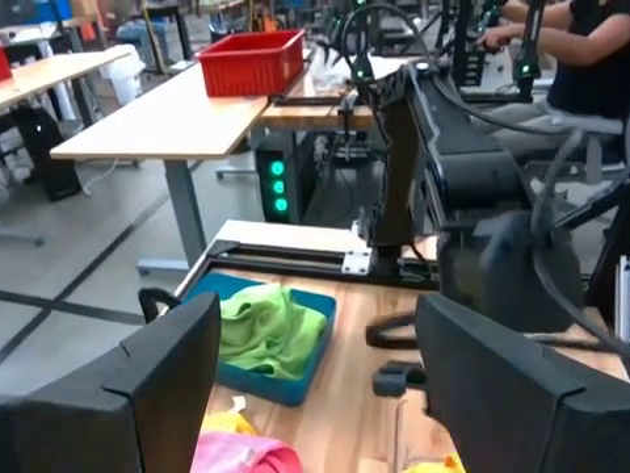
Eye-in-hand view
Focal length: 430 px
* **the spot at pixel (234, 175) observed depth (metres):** 3.290
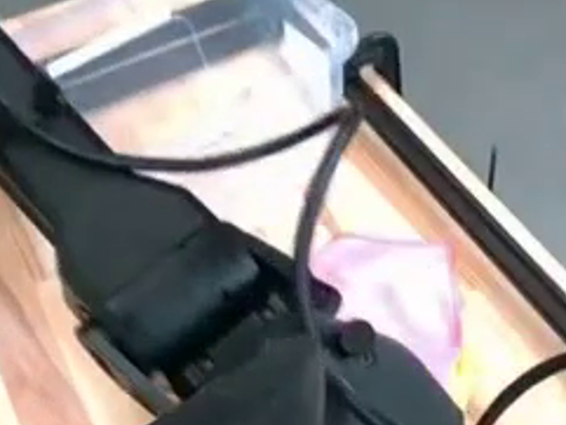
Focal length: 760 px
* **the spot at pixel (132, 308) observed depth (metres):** 0.314
